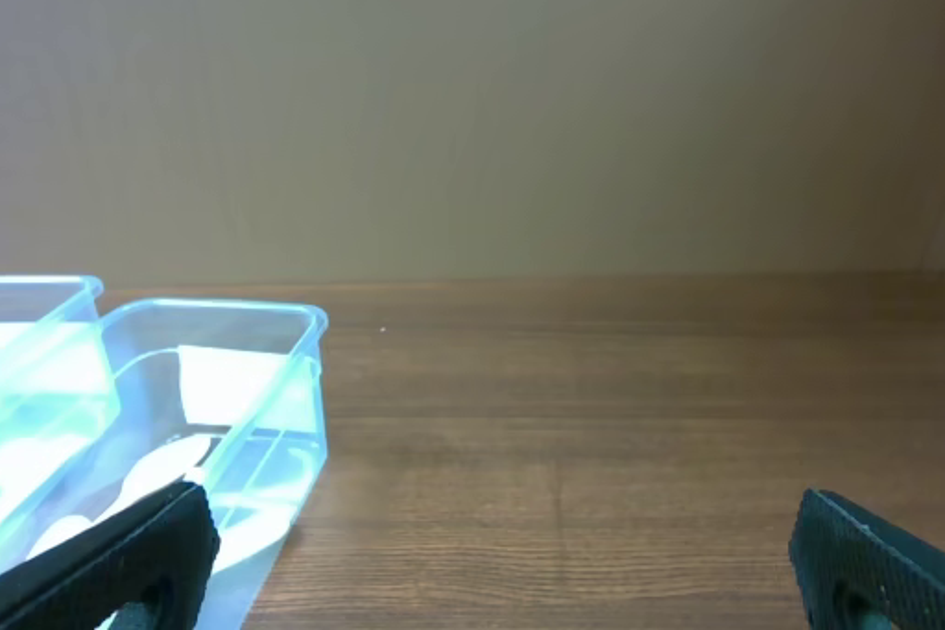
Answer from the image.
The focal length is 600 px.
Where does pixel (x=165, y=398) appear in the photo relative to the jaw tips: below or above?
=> above
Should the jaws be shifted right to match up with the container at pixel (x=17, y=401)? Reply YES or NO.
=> NO
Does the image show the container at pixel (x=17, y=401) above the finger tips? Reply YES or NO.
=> YES
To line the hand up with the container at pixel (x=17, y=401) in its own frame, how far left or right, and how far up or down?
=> left by 273 mm, down by 121 mm
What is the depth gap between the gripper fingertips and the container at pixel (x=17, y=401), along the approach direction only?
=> ~204 mm
